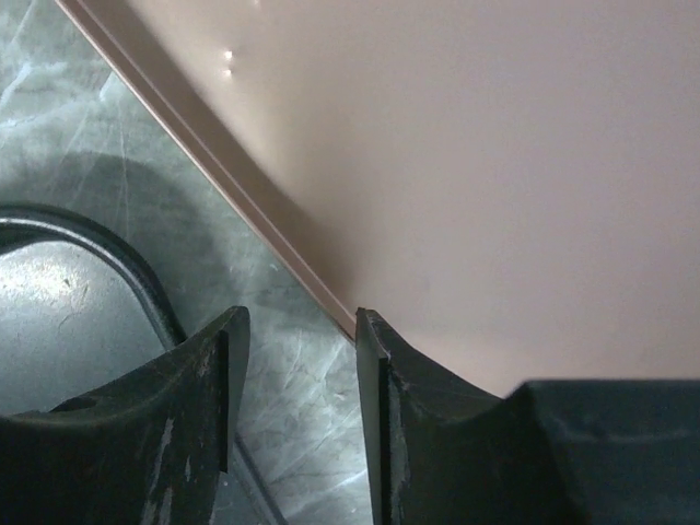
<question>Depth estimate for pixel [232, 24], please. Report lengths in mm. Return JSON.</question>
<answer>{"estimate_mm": 127}</answer>
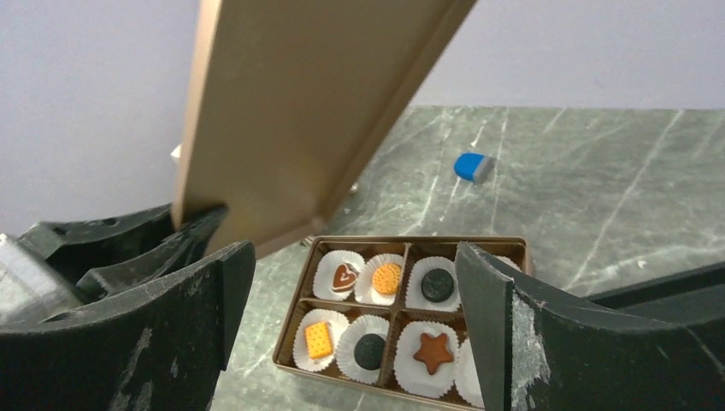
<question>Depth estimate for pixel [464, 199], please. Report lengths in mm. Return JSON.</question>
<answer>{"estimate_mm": 582}</answer>
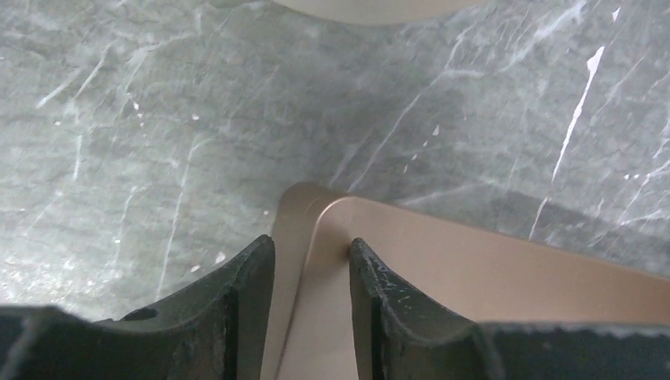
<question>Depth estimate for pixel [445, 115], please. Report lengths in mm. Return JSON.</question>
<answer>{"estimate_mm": 235}</answer>
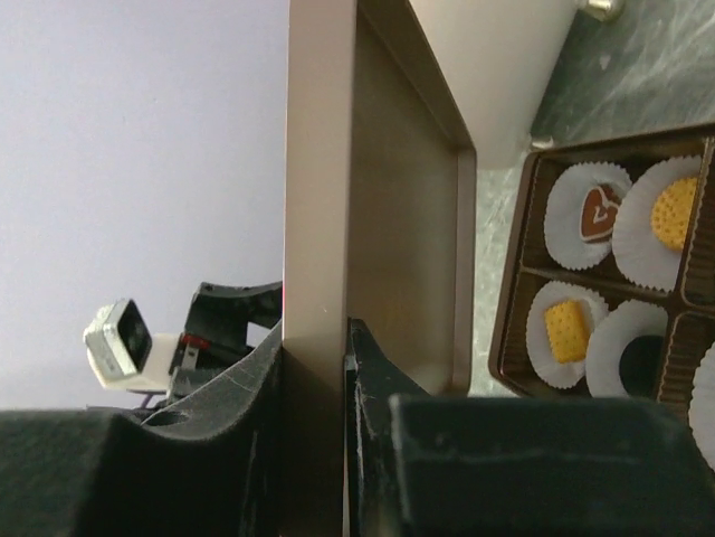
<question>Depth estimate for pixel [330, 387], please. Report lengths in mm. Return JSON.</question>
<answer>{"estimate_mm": 112}</answer>
